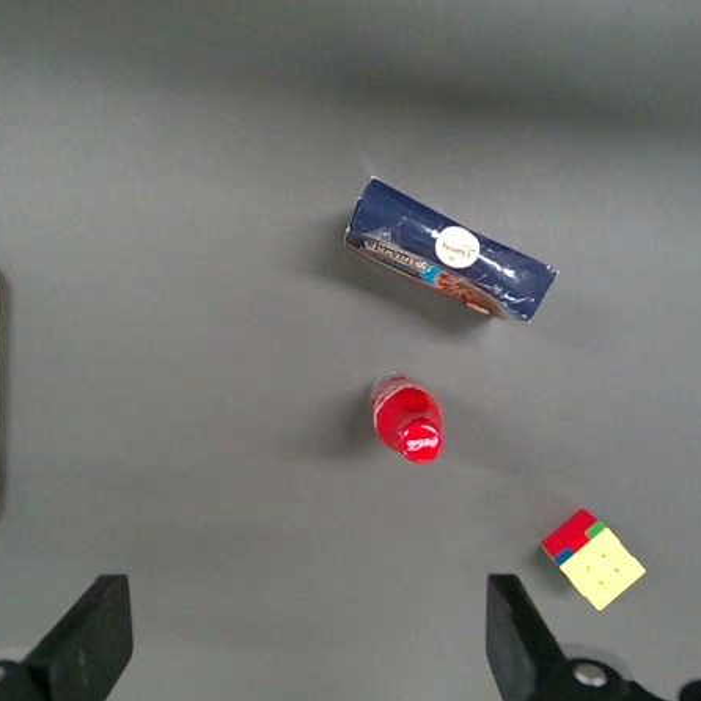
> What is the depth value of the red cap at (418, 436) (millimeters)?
392
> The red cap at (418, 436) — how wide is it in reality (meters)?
0.026
